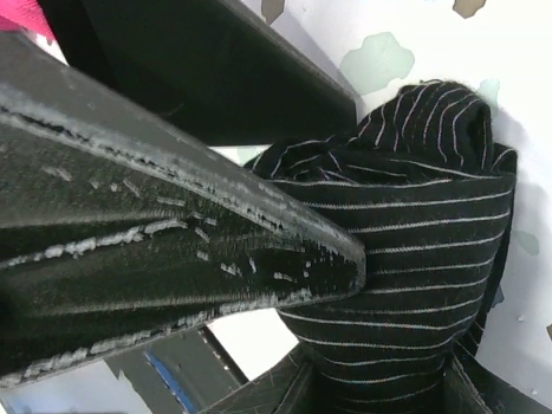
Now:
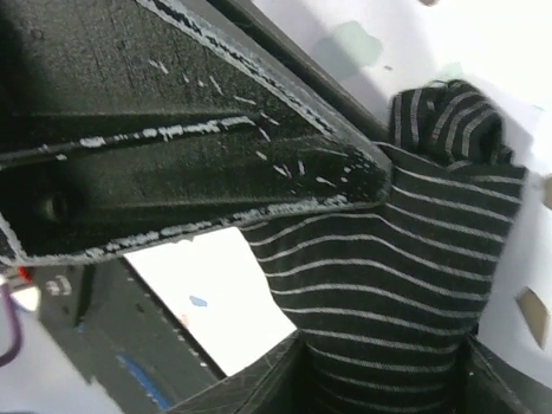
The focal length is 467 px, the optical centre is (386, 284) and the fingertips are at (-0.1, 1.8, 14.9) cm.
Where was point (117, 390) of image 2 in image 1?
[143, 387]
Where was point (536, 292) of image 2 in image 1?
out of view
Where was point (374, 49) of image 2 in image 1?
[405, 61]
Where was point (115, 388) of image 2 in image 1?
[141, 384]
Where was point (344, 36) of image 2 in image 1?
[376, 47]
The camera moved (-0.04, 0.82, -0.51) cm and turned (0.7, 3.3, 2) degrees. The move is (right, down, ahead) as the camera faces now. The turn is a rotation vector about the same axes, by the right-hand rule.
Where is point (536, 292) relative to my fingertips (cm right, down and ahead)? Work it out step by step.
Same point in image 1: out of view, so can't triangulate
Estimated depth: about 13.3 cm
Right of the camera = (x - centre x) * depth / focal length = (536 - 386) * 13.3 / 467 = 4.3 cm
Down from the camera = (y - centre y) * depth / focal length = (292 - 284) * 13.3 / 467 = 0.2 cm
Offset = (right, down, depth) - fingertips = (4.3, 0.2, 13.3) - (-0.1, 1.8, 14.9) = (4.4, -1.6, -1.6) cm
Would the fingertips close on that exact spot? no
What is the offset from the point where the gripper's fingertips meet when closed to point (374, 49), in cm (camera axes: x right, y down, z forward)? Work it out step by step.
Same point in image 1: (405, 61)
Lens distortion: small
With the camera's turn undone = (405, 61) rotated by (-0.7, -3.3, -2) degrees = (370, 68)
Shift in y = 68 - 49 = 19 px
Pixels from centre = 68 - 284 = -216 px
Depth = (focal length * move down - pixels from centre * move ahead) / shift = (467 * 0.82 - (-216) * (-0.51)) / 19 = (382.94 - 110.16) / 19 = 272.78 / 19 = 14.4 cm
Right of the camera = (x - centre x) * depth / focal length = (374 - 386) * 14.4 / 467 = -0.4 cm
Down from the camera = (y - centre y) * depth / focal length = (49 - 284) * 14.4 / 467 = -7.2 cm
Offset = (right, down, depth) - fingertips = (-0.4, -7.2, 14.4) - (-0.1, 1.8, 14.9) = (-0.3, -9.0, -0.5) cm
Would the fingertips close on that exact spot? no
